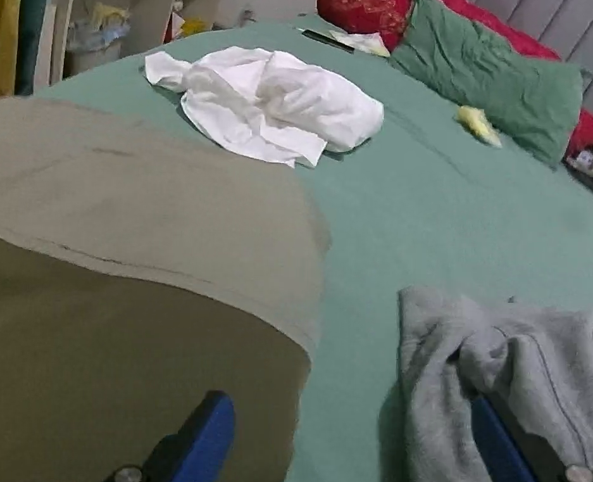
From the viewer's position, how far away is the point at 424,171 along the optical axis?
541mm

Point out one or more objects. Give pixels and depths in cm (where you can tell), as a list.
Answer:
- white cloth [273, 102]: 44.1 cm
- grey sweatshirt [545, 368]
- folded olive garment [70, 274]
- green bed sheet [450, 216]: 46.5 cm

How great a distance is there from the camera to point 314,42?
3.130ft

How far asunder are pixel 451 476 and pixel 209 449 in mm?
156

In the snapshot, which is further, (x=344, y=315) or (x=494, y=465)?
(x=344, y=315)

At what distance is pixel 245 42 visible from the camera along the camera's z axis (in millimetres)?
733

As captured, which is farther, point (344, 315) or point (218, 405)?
point (344, 315)

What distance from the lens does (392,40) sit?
46.08 inches

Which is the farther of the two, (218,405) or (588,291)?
(588,291)

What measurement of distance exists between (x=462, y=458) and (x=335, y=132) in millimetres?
371

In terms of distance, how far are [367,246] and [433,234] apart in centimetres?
10.5

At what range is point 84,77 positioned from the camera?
1.414ft

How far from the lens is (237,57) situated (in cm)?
49.2

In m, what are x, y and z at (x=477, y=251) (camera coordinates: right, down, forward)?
(0.214, 0.008, 0.427)

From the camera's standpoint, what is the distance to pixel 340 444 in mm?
209

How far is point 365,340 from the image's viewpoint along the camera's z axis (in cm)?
27.6

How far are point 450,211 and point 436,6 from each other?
3.304 ft

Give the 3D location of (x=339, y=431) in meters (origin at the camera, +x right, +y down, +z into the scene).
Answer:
(0.024, 0.115, 0.216)
